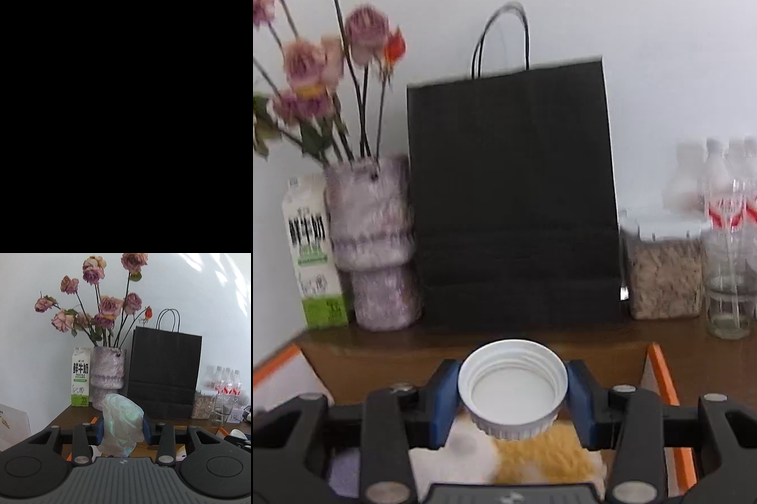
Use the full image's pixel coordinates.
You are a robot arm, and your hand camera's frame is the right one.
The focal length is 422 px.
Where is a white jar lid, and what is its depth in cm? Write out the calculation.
Pixel: (512, 384)
Opposite edges: (464, 405), (567, 370)
Size in the image = √((567 - 464)² + (405 - 370)²) = 109 px
Physical size ≈ 3.4 cm
Distance = focal length · physical size / size in the image = 422 · 3.4 / 109 = 13.2 cm
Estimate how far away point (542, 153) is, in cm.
48.2
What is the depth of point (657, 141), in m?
0.554
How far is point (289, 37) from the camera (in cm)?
58.1
